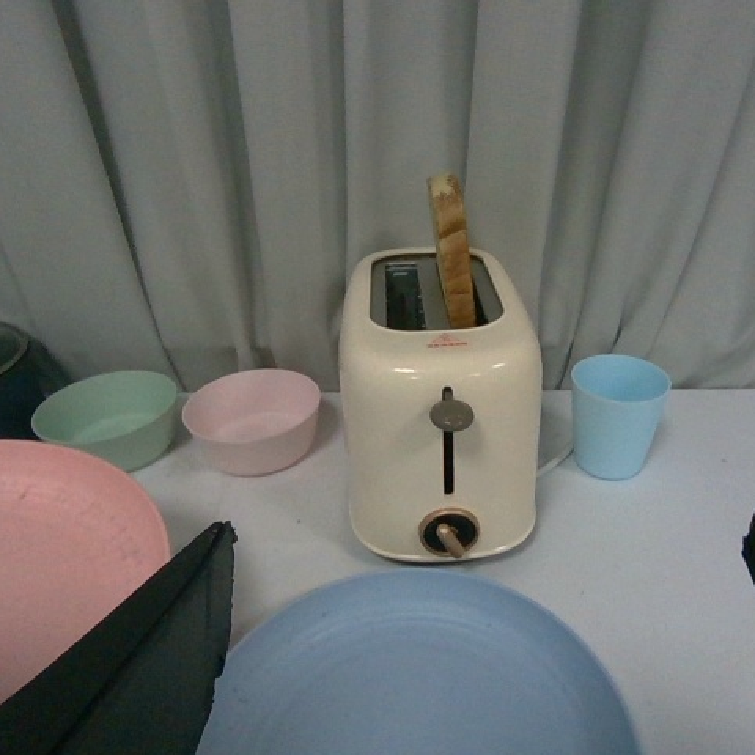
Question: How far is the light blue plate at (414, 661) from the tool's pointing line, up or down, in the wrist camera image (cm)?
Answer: In the eye-in-hand camera, the up/down gap between the gripper's aim and the light blue plate at (414, 661) is 25.0 cm down.

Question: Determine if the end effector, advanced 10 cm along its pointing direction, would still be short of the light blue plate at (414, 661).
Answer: yes

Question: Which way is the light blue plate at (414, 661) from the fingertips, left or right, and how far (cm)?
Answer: The lateral shift required before the jaws line up with the light blue plate at (414, 661) is 0.8 cm left.

